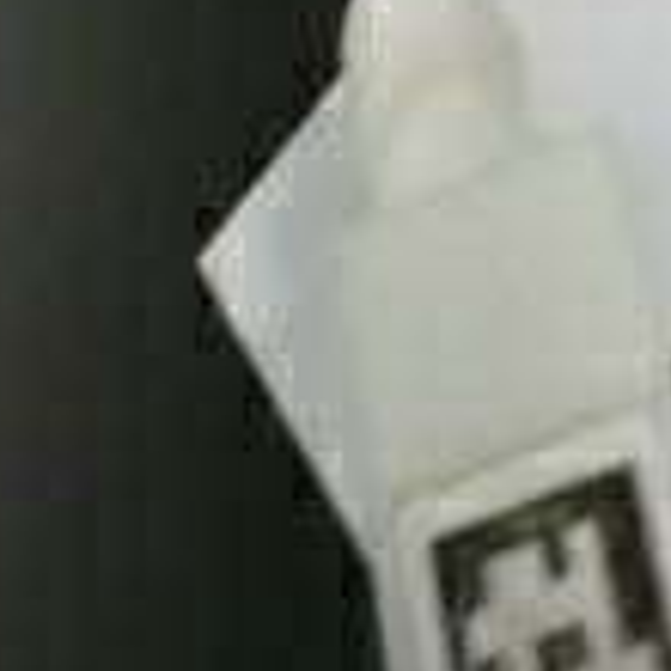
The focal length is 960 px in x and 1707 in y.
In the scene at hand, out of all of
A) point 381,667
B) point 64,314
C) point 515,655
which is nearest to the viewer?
point 515,655

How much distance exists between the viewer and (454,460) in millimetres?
88

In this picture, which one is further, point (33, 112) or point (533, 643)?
point (33, 112)

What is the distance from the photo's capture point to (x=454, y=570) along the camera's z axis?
8.5cm

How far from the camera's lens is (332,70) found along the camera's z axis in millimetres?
144

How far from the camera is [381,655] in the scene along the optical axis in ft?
0.38

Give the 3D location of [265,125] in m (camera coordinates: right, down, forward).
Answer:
(-0.010, -0.017, 0.142)

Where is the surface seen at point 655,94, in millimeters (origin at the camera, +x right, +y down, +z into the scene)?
(46, -19, 136)

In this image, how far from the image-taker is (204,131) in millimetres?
143

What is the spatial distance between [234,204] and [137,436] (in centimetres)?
2.4

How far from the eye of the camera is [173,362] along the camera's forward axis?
0.428 feet

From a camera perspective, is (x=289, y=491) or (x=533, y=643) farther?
(x=289, y=491)

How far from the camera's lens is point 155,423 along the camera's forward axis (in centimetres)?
12.8

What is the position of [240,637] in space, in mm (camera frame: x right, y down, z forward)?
(-11, 21, 117)

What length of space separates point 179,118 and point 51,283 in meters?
0.02

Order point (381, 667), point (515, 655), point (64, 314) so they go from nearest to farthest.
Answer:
point (515, 655)
point (381, 667)
point (64, 314)

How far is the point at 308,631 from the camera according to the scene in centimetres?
11.7

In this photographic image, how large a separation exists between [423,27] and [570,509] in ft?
0.14

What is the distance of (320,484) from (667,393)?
0.159 ft

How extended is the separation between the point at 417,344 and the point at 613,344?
0.02m

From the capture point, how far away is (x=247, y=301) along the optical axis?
133 millimetres

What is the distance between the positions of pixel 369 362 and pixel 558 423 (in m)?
0.02

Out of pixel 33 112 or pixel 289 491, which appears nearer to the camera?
pixel 289 491
